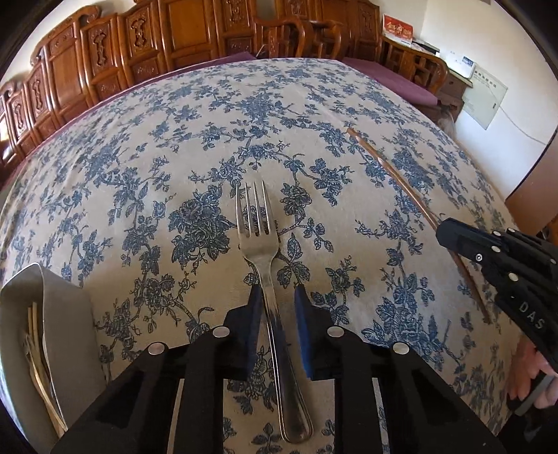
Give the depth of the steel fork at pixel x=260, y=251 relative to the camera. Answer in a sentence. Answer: The camera sees the steel fork at pixel x=260, y=251 at a depth of 14.7 centimeters.
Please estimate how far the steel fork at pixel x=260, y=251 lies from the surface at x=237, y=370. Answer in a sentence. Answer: The segment joining the steel fork at pixel x=260, y=251 and the surface at x=237, y=370 has a length of 9.1 centimeters.
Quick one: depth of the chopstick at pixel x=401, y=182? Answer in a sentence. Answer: The estimated depth of the chopstick at pixel x=401, y=182 from the camera is 18.9 centimeters.
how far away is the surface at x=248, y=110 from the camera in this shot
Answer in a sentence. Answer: The distance from the camera to the surface at x=248, y=110 is 24.5 centimeters.
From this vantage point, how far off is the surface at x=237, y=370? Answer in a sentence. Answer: From the lens, the surface at x=237, y=370 is about 6.4 centimeters away.
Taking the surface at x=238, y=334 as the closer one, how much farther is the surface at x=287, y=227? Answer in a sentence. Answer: The range offset of the surface at x=287, y=227 beyond the surface at x=238, y=334 is 7.9 centimeters.
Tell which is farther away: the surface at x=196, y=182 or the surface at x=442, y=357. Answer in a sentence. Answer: Between the surface at x=442, y=357 and the surface at x=196, y=182, the one that lies farther from the camera is the surface at x=196, y=182.
